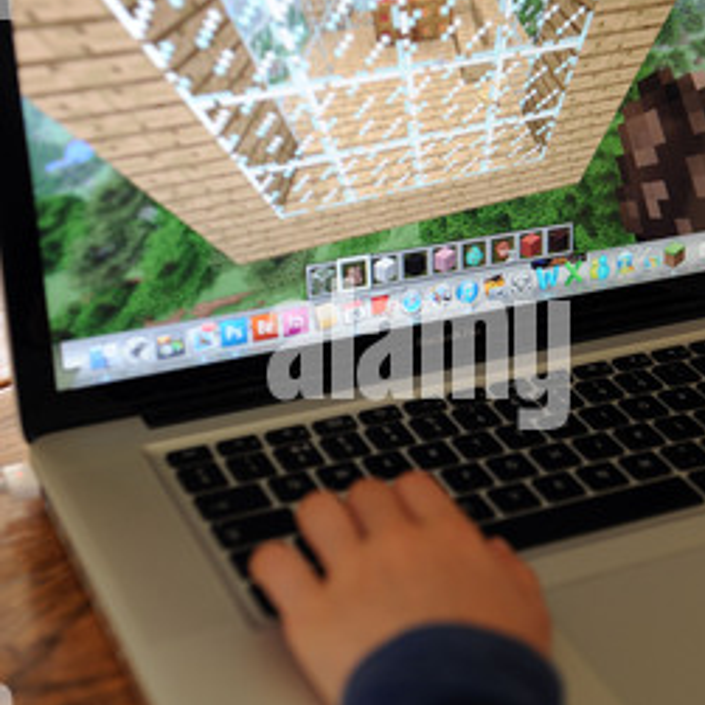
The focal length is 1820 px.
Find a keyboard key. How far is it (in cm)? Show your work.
Position in the image: (596, 512)
Endpoints: (487, 535), (697, 492)
Apparent size = √((697 - 487)² + (535 - 492)²) = 214 px
True size ≈ 8.7 cm
Depth = focal length · true size / apparent size = 1820 · 8.7 / 214 = 74.0 cm
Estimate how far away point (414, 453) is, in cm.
76.2
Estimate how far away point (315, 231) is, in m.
0.787
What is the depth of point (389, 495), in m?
0.694
